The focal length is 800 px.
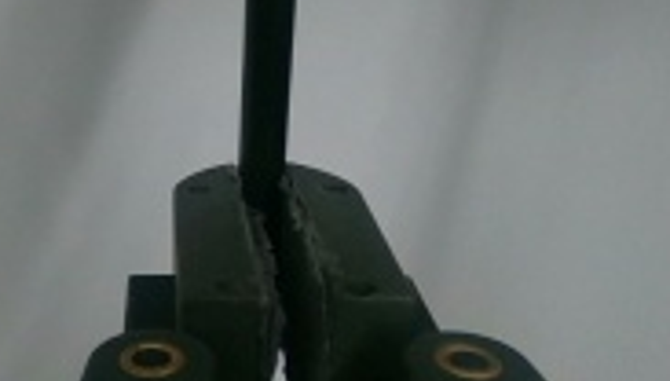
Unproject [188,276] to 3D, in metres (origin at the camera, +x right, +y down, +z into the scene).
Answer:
(-0.015, 0.009, 0.080)

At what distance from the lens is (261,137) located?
0.10m

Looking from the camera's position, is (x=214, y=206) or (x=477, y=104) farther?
(x=477, y=104)

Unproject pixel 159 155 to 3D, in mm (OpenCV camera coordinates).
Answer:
(-43, -8, 189)

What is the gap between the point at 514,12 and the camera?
0.22m

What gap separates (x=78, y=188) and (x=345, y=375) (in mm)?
122

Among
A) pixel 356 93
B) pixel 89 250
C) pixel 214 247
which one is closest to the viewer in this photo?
pixel 214 247

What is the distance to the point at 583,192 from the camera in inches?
7.99

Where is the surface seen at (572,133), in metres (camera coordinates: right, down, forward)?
(0.057, -0.014, 0.209)

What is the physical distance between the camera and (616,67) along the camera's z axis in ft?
0.71

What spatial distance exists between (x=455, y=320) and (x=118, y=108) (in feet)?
0.31

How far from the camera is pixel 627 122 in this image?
21.2 cm

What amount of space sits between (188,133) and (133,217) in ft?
0.08

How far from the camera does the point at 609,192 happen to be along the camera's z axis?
0.669ft

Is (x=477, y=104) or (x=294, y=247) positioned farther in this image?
(x=477, y=104)

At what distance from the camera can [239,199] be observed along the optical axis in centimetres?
9.8

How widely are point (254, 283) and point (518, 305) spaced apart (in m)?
0.12

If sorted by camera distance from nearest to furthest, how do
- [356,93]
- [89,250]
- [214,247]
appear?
[214,247]
[89,250]
[356,93]

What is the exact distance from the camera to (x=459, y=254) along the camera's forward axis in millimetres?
192

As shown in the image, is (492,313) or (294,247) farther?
(492,313)

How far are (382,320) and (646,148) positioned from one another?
0.15 m

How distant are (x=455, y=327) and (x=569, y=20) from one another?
0.09 meters

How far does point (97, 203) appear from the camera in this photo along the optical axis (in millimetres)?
181
